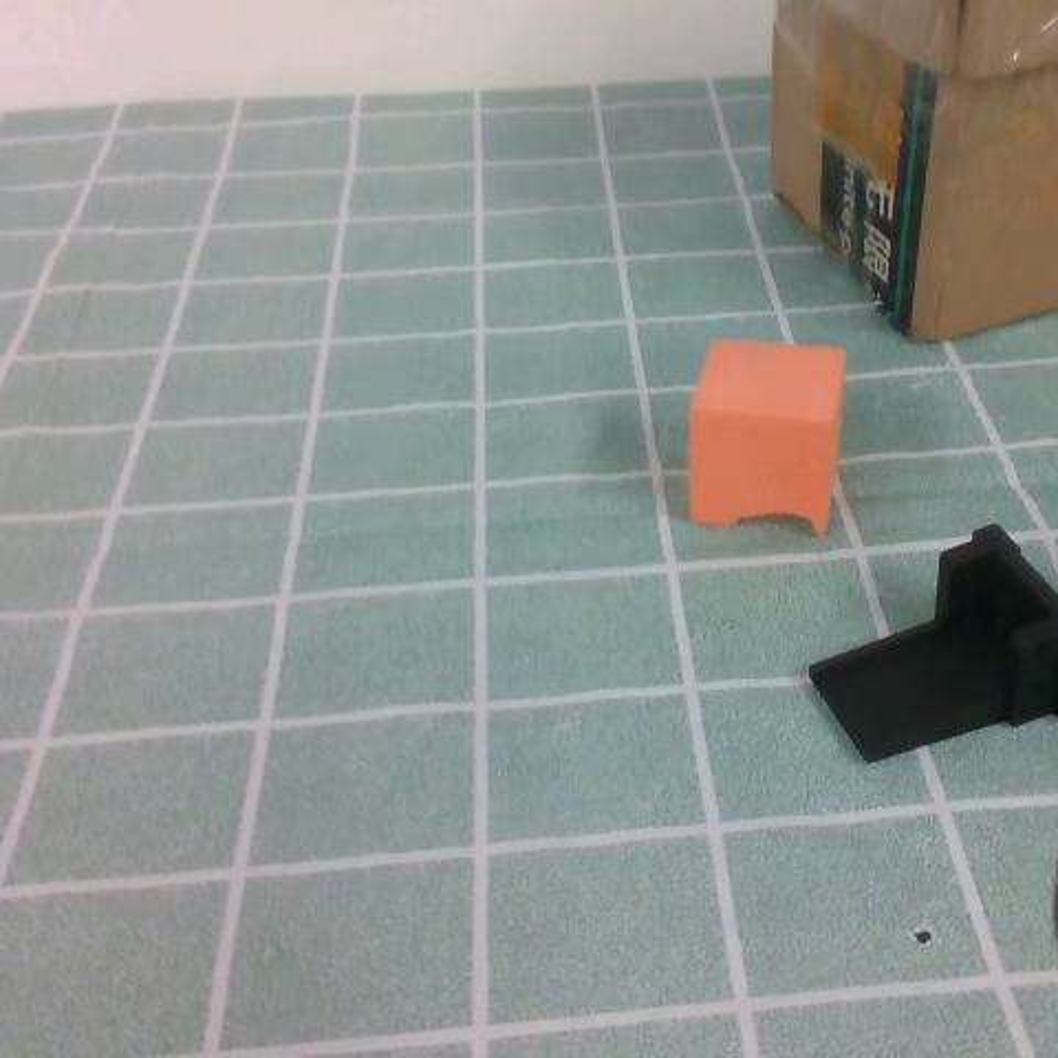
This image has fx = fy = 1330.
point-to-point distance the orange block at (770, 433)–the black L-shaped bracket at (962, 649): 7.0 cm
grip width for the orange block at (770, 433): 3.8 cm
